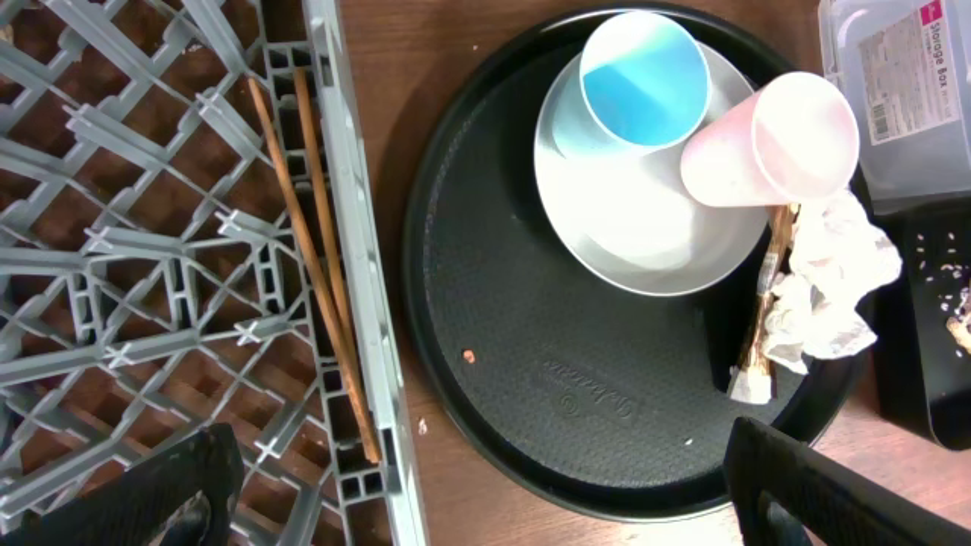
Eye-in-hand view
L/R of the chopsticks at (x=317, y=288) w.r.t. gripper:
left
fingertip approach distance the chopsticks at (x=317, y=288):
18.8 cm
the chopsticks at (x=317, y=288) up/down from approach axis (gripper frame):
down by 6.5 cm
